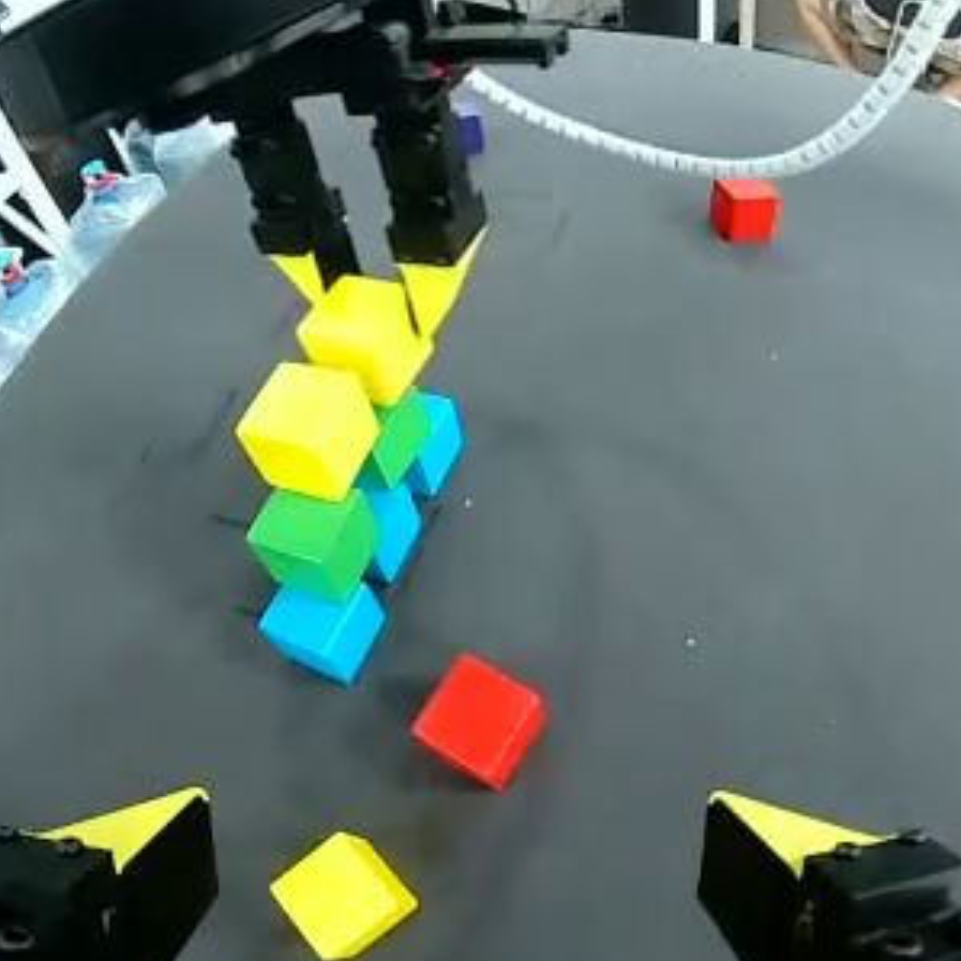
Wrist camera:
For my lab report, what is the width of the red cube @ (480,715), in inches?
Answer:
1.4 in.
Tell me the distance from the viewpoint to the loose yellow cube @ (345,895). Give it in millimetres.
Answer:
184 mm.
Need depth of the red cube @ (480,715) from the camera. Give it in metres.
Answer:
0.207 m.
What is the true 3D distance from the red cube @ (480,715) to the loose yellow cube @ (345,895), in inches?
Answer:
2.8 in.
